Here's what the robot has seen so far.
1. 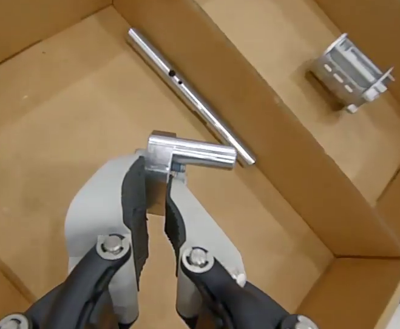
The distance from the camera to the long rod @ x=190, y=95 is 0.246 m.
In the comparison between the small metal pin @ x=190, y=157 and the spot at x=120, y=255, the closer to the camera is the spot at x=120, y=255.
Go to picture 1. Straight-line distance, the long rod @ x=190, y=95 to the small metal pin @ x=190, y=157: 0.126 m.
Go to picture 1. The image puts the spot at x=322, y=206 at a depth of 0.246 m.
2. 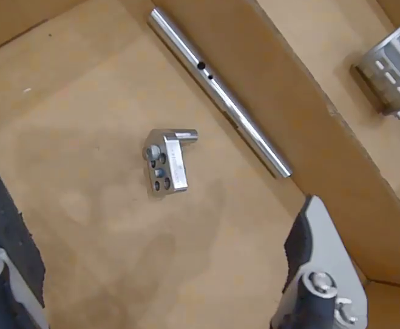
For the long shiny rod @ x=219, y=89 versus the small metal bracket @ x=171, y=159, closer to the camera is the small metal bracket.
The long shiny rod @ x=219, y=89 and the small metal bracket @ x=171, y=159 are 0.070 m apart.
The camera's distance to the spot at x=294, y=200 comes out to 0.233 m.
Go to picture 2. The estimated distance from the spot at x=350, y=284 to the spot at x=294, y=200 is 0.145 m.
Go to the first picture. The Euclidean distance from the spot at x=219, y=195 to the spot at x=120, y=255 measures 0.165 m.
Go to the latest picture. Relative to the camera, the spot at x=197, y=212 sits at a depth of 0.201 m.
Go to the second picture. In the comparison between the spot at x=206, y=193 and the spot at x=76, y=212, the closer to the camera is the spot at x=76, y=212.
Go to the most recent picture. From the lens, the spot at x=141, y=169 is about 0.191 m away.
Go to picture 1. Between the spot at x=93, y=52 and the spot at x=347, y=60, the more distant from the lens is the spot at x=347, y=60.
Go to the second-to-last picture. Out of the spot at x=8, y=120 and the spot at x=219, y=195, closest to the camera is the spot at x=8, y=120.
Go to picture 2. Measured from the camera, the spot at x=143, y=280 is 0.179 m away.
